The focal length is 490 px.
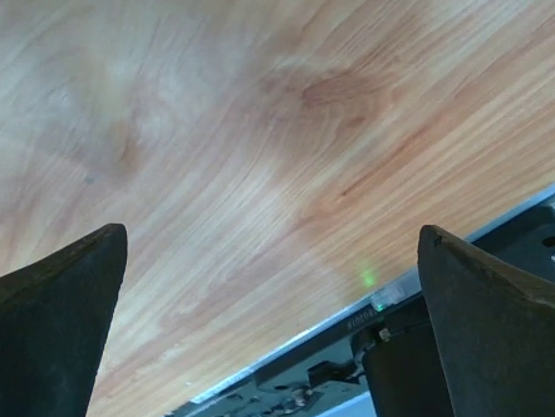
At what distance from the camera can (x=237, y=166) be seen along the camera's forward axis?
15.9 cm

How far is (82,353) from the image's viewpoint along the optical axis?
0.390 feet

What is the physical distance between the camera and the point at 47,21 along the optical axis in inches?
4.32

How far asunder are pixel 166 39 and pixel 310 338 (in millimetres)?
205

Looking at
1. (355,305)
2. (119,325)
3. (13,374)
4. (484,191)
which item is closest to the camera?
(13,374)

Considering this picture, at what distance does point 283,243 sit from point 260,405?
0.673 feet

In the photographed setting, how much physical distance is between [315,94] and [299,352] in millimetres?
190

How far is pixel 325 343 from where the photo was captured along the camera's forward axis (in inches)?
11.08

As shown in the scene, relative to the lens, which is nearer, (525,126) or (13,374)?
(13,374)

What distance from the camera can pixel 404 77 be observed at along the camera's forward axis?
0.461 feet

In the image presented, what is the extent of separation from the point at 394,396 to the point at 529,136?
13.2 cm

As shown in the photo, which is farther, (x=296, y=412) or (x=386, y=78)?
(x=296, y=412)

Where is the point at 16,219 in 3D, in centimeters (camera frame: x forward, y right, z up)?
(16.2, -8.7, -0.3)

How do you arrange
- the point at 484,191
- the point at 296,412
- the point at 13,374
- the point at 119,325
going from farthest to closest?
the point at 296,412 → the point at 119,325 → the point at 484,191 → the point at 13,374

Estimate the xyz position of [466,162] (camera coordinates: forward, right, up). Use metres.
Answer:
(0.177, 0.069, 0.017)

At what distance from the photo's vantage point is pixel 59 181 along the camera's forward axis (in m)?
0.15

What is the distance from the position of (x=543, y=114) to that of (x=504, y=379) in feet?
0.34

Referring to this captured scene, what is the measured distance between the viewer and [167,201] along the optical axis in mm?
168

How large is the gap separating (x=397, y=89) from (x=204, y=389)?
0.25m

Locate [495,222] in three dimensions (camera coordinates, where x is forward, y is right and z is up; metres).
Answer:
(0.216, 0.096, -0.006)

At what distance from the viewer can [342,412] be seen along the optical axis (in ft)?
1.34

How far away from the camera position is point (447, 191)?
190 millimetres
